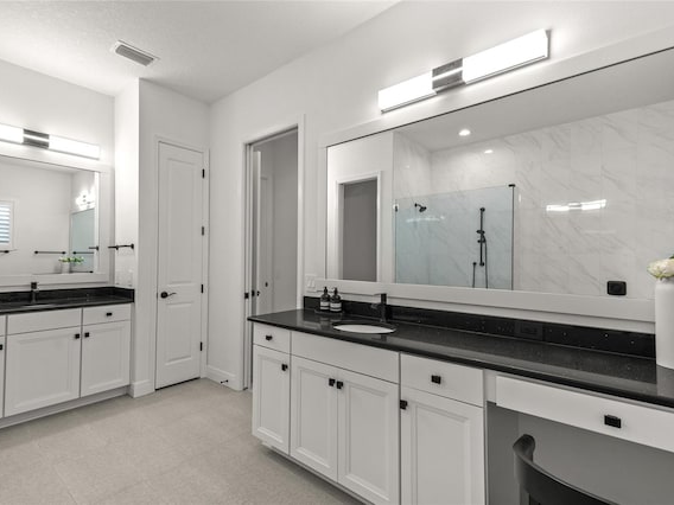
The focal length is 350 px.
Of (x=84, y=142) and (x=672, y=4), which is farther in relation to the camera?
(x=84, y=142)

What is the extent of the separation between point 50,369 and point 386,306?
2668mm

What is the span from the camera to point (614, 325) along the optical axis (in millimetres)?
1470

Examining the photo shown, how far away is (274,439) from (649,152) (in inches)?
90.8

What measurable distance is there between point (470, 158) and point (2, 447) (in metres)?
3.45

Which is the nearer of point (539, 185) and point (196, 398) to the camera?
point (539, 185)

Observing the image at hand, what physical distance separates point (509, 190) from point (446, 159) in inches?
15.6

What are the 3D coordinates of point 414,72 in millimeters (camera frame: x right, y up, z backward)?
(469, 1090, -2140)

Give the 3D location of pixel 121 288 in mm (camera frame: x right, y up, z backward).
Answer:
(-2081, -349, -3373)

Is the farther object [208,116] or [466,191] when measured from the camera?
[208,116]

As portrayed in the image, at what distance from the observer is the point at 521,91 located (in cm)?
171

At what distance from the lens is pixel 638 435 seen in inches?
40.4

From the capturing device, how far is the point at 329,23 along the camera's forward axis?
243 cm

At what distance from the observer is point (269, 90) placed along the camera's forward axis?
122 inches

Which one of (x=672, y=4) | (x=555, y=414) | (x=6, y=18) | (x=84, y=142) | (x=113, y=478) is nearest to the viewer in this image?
(x=555, y=414)

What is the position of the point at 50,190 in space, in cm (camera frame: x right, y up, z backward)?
(-261, 57, -318)

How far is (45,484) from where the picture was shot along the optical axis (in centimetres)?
192

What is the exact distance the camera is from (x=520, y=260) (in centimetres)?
172

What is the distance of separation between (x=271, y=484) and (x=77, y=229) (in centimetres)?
290

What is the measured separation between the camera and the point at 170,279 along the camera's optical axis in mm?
3419

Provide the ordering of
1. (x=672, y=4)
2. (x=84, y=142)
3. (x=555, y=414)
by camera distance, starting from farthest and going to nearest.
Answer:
(x=84, y=142), (x=672, y=4), (x=555, y=414)

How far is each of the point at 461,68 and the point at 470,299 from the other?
1.23m

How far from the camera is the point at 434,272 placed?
2024mm
